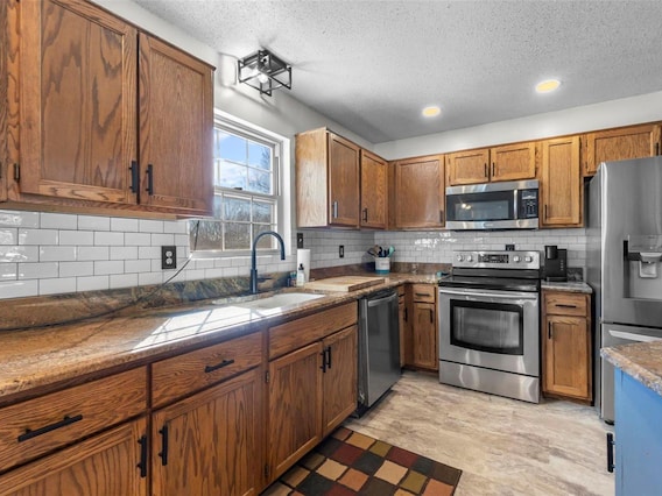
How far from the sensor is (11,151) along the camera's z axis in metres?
1.10

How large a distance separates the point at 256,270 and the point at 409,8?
6.12ft

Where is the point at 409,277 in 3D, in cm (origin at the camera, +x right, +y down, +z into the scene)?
(81, 30, 330)

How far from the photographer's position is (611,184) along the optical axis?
7.19ft

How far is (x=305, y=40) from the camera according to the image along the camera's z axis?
2017 mm

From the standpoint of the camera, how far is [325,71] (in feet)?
7.83

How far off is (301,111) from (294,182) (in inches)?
25.8

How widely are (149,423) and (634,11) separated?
9.92 ft

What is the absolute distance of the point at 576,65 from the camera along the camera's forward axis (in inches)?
88.8

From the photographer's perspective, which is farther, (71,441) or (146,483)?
(146,483)

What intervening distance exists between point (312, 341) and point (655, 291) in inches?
89.5

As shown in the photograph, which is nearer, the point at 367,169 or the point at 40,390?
the point at 40,390

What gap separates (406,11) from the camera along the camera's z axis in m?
1.75

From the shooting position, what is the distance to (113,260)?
164 centimetres

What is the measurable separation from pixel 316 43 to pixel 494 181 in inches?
83.2

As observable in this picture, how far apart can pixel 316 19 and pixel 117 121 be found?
1194mm

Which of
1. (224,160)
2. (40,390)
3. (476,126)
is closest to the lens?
(40,390)

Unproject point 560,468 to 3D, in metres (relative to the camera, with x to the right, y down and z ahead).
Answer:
(1.30, 1.25, 1.79)

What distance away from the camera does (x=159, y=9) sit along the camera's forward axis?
180 centimetres

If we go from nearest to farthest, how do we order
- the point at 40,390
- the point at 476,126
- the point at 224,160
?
the point at 40,390 → the point at 224,160 → the point at 476,126

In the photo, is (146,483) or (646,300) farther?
(646,300)

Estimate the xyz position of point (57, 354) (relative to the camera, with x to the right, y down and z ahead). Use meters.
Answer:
(-0.83, 0.32, 1.02)

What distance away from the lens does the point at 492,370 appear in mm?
2701
